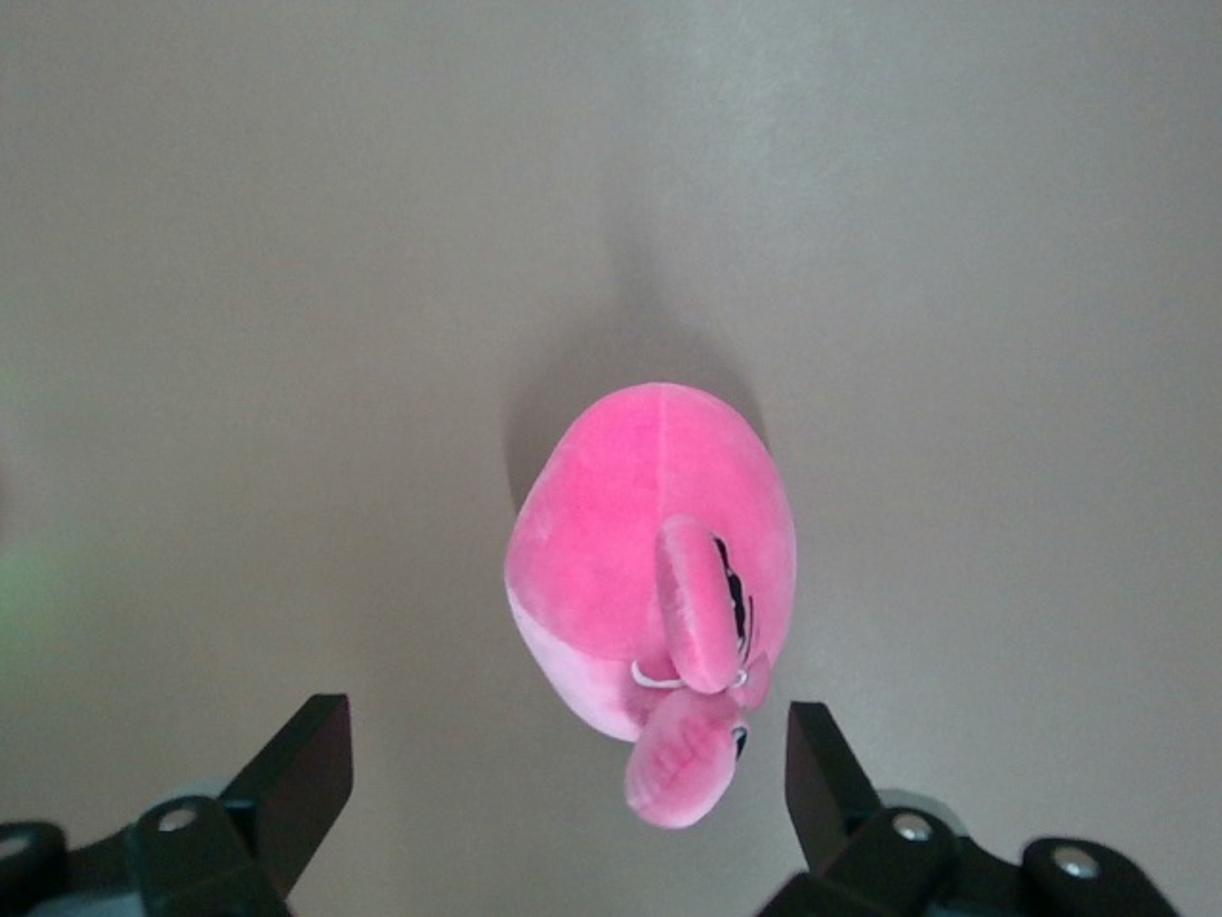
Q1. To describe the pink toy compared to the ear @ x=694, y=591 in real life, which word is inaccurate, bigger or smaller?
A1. Smaller.

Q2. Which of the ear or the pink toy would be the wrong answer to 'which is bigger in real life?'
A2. The ear.

